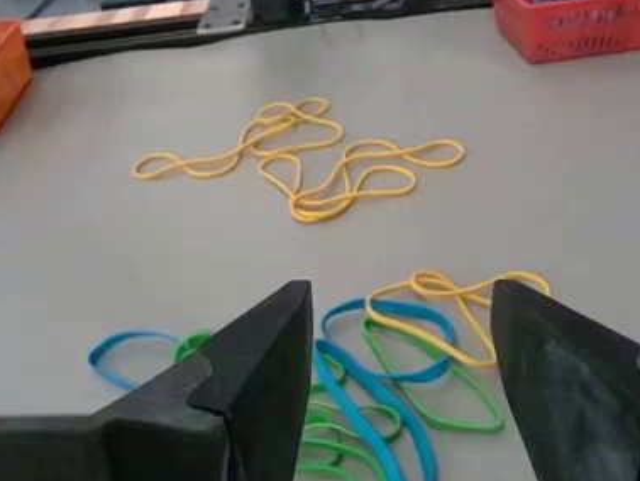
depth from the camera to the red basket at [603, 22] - 45.7 centimetres
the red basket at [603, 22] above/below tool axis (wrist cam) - up: 4.9 centimetres
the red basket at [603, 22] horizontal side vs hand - right
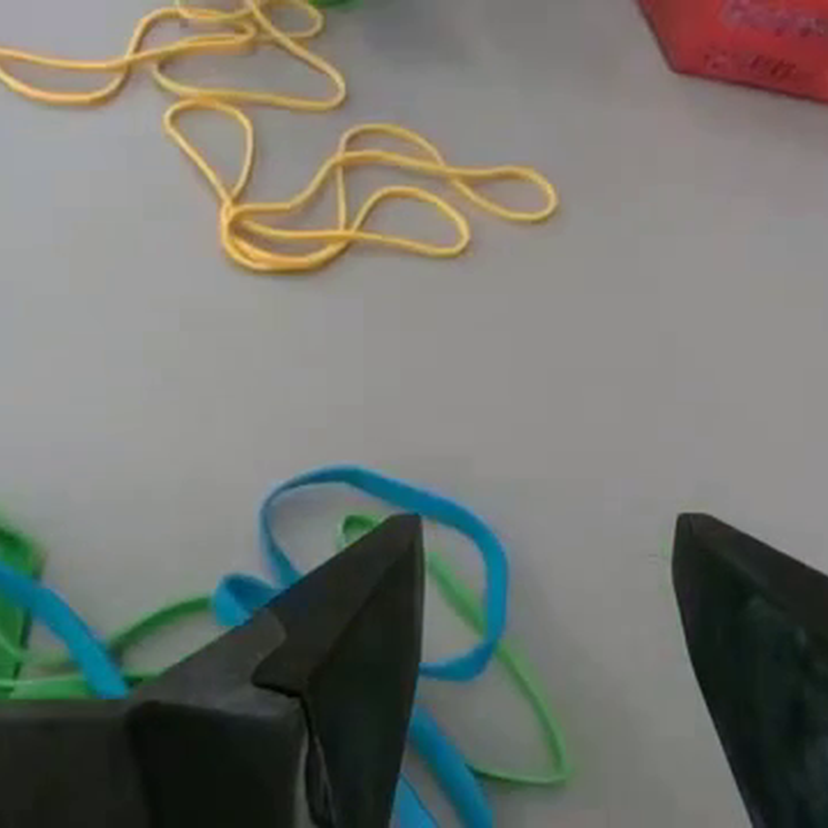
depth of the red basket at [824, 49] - 37.8 centimetres
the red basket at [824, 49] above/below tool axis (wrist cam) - up: 10.5 centimetres
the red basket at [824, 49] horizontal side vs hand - right
